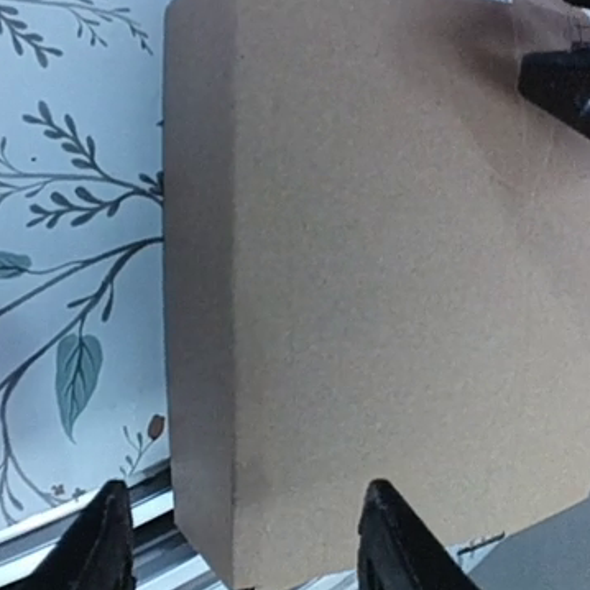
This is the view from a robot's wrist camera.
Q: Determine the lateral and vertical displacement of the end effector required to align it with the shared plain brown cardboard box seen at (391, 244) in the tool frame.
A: right by 3.7 cm, up by 2.1 cm
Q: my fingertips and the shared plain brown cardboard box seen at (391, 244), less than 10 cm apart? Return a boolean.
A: true
